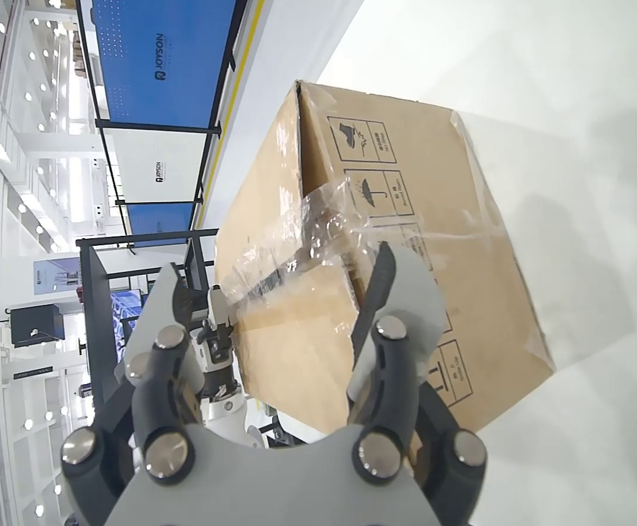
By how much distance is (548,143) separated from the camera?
211 millimetres

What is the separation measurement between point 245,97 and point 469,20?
7.655 ft

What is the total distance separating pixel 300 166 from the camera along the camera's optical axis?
0.168m

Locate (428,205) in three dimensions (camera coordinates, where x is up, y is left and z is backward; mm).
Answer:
(38, -77, -206)

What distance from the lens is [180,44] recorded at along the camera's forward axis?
1.913 metres

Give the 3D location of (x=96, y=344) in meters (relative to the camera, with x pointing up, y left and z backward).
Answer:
(-0.231, 0.605, -0.722)

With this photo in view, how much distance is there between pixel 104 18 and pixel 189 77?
701mm

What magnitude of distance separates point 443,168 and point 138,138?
3.086m

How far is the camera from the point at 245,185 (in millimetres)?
286

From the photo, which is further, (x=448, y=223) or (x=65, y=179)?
(x=65, y=179)

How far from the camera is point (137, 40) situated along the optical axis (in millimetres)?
1765

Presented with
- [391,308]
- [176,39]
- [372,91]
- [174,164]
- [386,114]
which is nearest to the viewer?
[391,308]

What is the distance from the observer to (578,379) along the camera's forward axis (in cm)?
21.6

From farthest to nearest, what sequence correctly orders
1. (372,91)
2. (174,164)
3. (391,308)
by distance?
(174,164)
(372,91)
(391,308)

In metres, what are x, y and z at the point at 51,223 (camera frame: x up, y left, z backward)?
(0.659, 4.687, -4.424)

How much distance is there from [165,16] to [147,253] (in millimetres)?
3060

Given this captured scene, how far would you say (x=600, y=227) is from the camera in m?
0.195

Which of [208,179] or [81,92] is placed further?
[81,92]

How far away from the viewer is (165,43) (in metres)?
1.858

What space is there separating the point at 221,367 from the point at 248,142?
221.6 centimetres

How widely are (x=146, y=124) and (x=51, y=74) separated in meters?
4.165

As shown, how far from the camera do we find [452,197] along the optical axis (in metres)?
0.223

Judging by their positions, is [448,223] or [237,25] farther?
[237,25]
